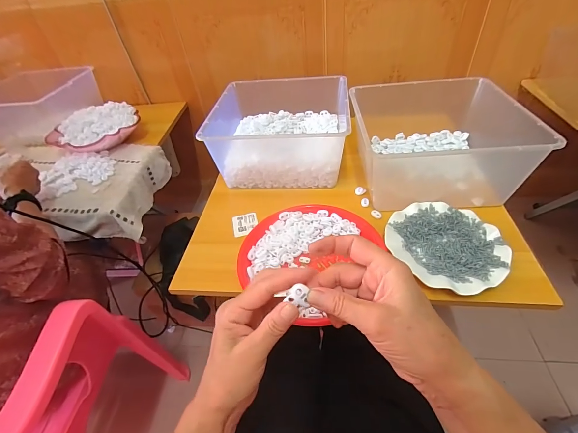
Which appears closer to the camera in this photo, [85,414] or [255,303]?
[255,303]

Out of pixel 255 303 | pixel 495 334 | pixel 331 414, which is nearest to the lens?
pixel 255 303

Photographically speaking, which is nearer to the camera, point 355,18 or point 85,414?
point 85,414

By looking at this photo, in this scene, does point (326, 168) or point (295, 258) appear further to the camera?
point (326, 168)

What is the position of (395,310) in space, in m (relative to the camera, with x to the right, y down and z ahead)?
(0.077, 0.068, 0.213)

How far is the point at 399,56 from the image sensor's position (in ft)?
2.875

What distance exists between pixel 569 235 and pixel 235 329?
123.4 cm

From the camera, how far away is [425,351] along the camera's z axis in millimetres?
202

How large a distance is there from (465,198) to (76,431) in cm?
85.4

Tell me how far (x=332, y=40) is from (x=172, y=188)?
0.802m

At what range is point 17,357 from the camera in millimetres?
465

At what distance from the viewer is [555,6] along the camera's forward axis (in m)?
0.748

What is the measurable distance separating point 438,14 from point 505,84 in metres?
0.319

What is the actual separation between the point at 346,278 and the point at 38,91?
1233 millimetres

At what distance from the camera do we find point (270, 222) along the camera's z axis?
557 mm

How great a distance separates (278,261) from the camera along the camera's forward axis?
0.505 m

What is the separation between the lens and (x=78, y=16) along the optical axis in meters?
0.959

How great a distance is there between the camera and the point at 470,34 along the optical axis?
2.693 feet

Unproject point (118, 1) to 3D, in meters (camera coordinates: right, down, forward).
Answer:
(-0.465, -0.587, 0.810)

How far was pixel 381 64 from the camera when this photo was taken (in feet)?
2.964

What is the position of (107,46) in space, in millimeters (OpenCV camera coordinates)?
(-646, -604, 1054)

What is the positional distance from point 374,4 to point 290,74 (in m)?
0.296

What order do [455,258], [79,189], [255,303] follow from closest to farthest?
1. [255,303]
2. [455,258]
3. [79,189]
